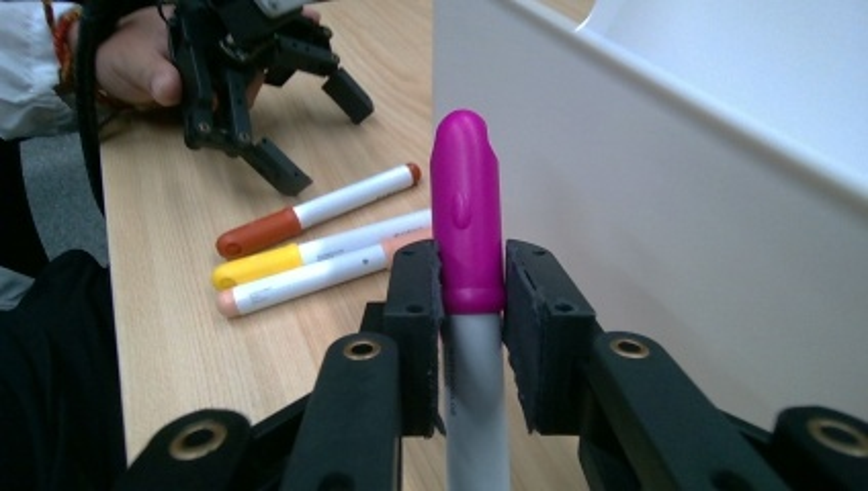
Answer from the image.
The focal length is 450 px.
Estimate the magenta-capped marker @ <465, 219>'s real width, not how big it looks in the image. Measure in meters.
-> 0.017 meters.
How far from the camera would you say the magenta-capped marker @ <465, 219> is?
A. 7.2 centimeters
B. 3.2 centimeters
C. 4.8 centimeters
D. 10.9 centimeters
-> D. 10.9 centimeters
